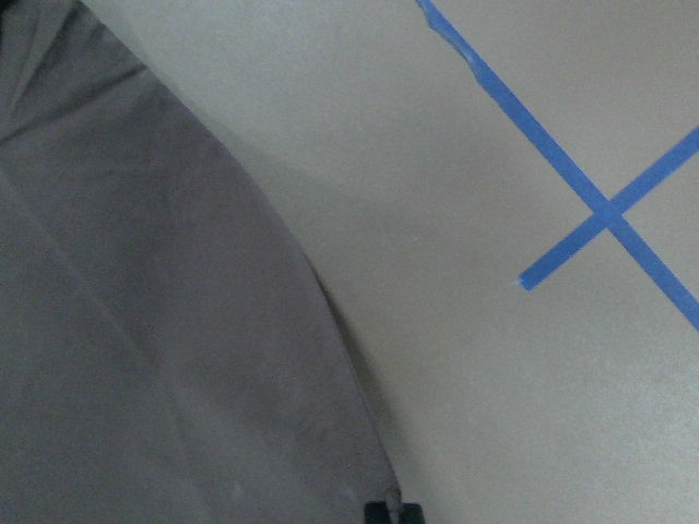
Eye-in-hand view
Is the spot at (383, 195) less than 50 cm out from the lens? Return a boolean.
true
Are the camera and the spot at (12, 275) separated by more than 10 cm? Return a boolean.
true
Check: the spot at (301, 104) nearer than 20 cm to camera? Return a boolean.
false
